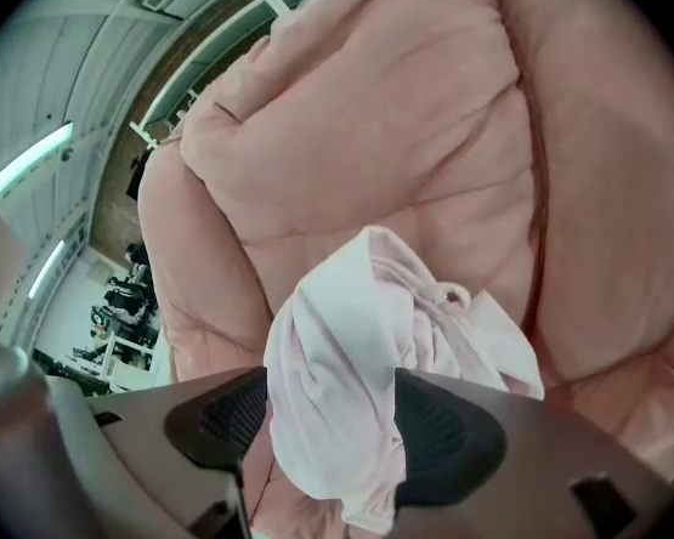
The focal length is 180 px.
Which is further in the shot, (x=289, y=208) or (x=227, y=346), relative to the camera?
(x=227, y=346)

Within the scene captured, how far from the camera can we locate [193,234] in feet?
0.781

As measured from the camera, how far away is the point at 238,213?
0.764ft

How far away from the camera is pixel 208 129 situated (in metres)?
0.164

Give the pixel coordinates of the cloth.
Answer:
[340,356]

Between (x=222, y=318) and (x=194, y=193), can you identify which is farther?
(x=222, y=318)

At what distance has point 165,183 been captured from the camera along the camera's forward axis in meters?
0.219

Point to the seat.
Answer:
(358,112)

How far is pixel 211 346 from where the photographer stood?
0.257 meters

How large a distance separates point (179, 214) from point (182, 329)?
193mm

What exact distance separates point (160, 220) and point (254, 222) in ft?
0.560

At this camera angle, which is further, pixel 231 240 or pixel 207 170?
pixel 231 240

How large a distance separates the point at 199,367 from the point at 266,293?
0.592ft

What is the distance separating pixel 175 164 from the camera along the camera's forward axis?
0.218 m

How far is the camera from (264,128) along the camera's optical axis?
6.04 inches

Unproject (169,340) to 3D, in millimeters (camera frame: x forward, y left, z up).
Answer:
(244, 298, -123)

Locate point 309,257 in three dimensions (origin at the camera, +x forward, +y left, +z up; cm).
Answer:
(25.5, 3.9, 1.6)

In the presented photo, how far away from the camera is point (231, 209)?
0.233m

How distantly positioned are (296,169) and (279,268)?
0.142m
